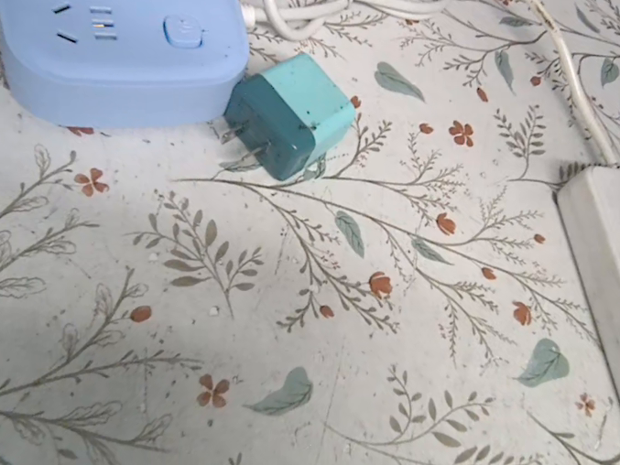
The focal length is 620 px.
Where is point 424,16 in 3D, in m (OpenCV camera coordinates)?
(0.071, -0.122, 0.367)

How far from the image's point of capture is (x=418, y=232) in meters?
0.300

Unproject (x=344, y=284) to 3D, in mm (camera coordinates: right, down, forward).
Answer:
(17, 21, 274)

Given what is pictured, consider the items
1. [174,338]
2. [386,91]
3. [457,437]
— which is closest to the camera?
[174,338]

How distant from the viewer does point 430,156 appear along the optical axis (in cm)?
32.6

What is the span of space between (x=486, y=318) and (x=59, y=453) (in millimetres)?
188

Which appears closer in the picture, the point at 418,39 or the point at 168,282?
the point at 168,282

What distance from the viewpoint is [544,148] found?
1.180 feet

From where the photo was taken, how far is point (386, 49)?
1.149 feet

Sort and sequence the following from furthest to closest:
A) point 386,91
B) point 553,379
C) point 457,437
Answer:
1. point 386,91
2. point 553,379
3. point 457,437

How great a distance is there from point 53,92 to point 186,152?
2.26 inches

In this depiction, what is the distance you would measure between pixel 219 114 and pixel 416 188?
10.4cm

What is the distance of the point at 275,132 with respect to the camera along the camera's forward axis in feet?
0.876

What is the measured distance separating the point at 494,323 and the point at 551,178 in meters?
0.106

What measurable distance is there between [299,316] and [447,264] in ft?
0.273

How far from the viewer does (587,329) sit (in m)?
0.311

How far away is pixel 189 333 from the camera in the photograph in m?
0.242

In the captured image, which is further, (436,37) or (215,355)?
(436,37)

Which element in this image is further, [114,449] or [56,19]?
[56,19]

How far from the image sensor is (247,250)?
0.265m

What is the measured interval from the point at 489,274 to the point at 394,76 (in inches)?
4.61

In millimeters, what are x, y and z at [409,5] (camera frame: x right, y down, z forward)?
(59, -123, 350)

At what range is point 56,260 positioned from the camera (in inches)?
9.36
